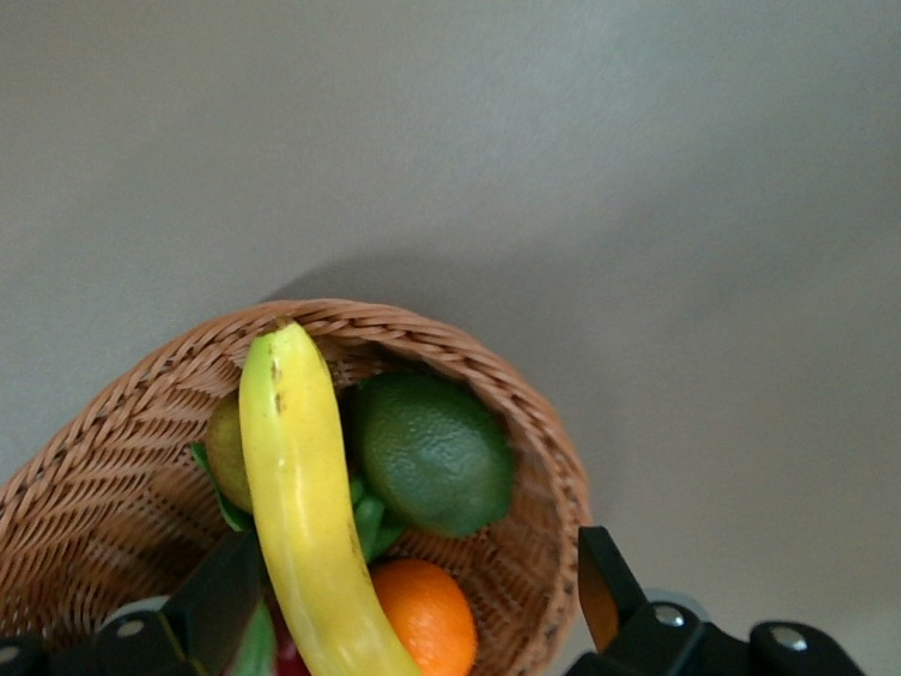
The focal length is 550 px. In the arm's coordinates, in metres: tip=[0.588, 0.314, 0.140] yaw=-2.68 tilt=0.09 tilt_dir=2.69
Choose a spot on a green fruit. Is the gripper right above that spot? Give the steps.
Green fruit: pixel (427, 442)
Spot straight below the gripper: (418, 453)
Offset right in the picture ≈ 0.004 m
Offset up in the picture ≈ 0.004 m
Picture right, in the arm's axes = (cos(yaw), sin(yaw)) = (cos(-2.68), sin(-2.68)) = (-0.895, -0.445)
Picture up, in the arm's axes = (-sin(yaw), cos(yaw)) = (0.445, -0.895)
Move = offset right × picture right + offset up × picture up = 0.004 × (-0.895, -0.445) + 0.004 × (0.445, -0.895) = (-0.002, -0.005) m
New position = tip + move = (0.588, 0.314) + (-0.002, -0.005) = (0.586, 0.309) m
Length of the move = √((-0.002)² + (-0.005)²) = 0.005 m
Lined up (within 0.02 m)? 0.005 < 0.02, so yes
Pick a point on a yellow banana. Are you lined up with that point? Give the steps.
Yellow banana: pixel (342, 633)
Spot straight below the gripper: (418, 453)
Offset right in the picture ≈ -0.030 m
Offset up in the picture ≈ -0.061 m
Picture right, in the arm's axes = (cos(yaw), sin(yaw)) = (cos(-2.68), sin(-2.68)) = (-0.895, -0.445)
Picture up, in the arm's axes = (-sin(yaw), cos(yaw)) = (0.445, -0.895)
Move = offset right × picture right + offset up × picture up = -0.030 × (-0.895, -0.445) + (-0.061) × (0.445, -0.895) = (0.000, 0.068) m
New position = tip + move = (0.588, 0.314) + (0.000, 0.068) = (0.588, 0.382) m
Length of the move = √(0.000² + 0.068²) = 0.068 m
Lined up (within 0.02 m)? 0.068 ≥ 0.02, so no
